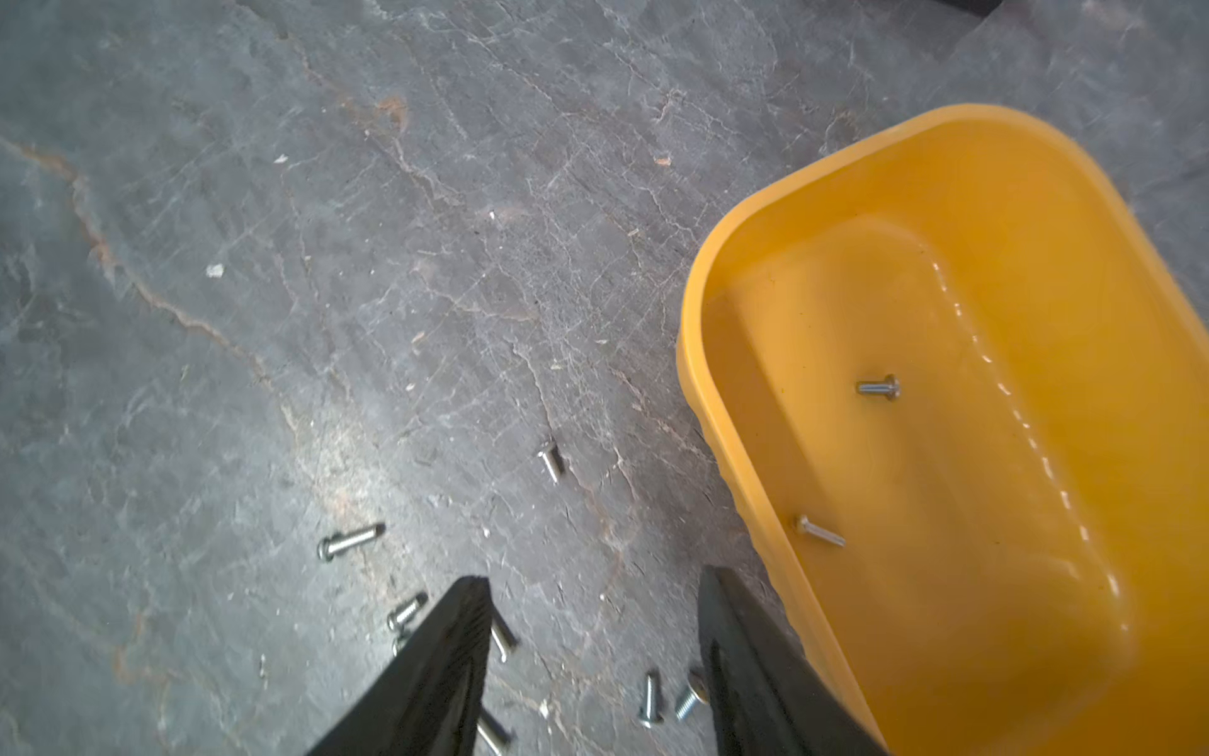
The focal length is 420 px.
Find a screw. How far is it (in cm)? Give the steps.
Location: (337, 544)
Edges: (318, 554), (381, 523)
Apparent span = √((381 - 318)² + (554 - 523)²) = 70 px
Actual span ≈ 2.9 cm
Depth = focal length · actual span / apparent span = 420 · 2.9 / 70 = 17.4 cm
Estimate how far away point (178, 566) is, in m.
0.181
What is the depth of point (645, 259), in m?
0.210
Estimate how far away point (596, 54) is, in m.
0.226
